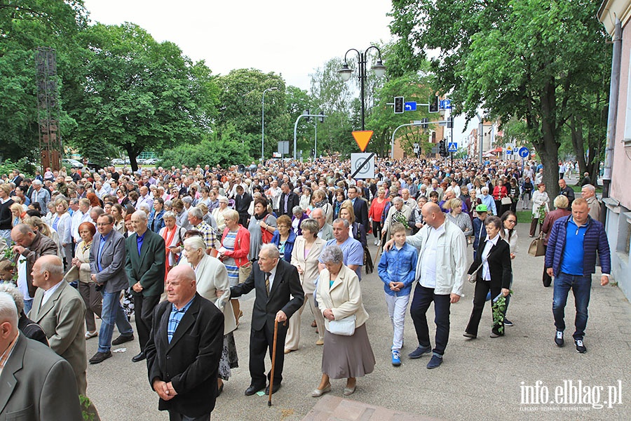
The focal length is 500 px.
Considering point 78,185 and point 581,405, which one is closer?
point 581,405

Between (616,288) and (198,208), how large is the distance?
765 cm

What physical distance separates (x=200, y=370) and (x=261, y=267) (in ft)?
5.49

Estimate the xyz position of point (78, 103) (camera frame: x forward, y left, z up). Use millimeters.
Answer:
(37062, 17706, 7977)

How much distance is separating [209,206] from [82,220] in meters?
2.97

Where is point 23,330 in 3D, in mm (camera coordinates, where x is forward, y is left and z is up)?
(3377, 1985, -817)

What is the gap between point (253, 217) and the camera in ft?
28.1

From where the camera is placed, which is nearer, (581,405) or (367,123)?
(581,405)

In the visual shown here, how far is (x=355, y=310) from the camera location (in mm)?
4852

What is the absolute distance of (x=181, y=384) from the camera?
353cm

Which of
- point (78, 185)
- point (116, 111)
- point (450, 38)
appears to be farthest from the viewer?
point (116, 111)

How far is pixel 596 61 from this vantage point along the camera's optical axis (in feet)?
47.3

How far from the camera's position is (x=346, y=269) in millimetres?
5008

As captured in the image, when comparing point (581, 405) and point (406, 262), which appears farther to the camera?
point (406, 262)

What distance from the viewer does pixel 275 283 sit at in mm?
5078

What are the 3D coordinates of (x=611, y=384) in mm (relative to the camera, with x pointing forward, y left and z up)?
(5293, -3149, -1856)

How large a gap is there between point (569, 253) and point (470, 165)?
3101 centimetres

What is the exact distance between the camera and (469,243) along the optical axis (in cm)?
1228

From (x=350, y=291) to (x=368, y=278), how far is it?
17.7ft

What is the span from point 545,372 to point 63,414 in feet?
16.4

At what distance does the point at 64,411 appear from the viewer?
8.31 feet

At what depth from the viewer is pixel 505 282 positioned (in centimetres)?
633

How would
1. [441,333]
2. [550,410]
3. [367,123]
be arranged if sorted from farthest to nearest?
[367,123], [441,333], [550,410]
